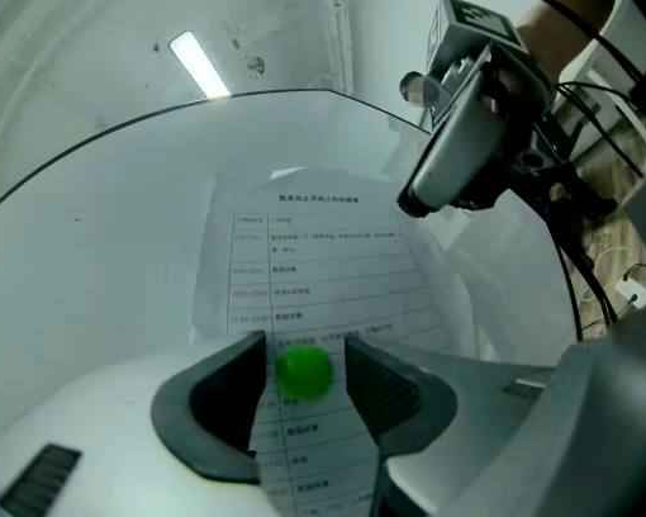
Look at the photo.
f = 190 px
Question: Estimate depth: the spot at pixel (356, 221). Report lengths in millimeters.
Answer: 155 millimeters

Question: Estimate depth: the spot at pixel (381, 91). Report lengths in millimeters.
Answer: 2113 millimeters

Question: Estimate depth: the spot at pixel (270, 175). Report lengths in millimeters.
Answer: 168 millimeters

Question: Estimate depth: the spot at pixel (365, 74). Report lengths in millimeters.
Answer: 1982 millimeters

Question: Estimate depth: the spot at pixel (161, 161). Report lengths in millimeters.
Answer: 162 millimeters

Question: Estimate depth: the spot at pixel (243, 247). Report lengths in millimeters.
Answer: 125 millimeters

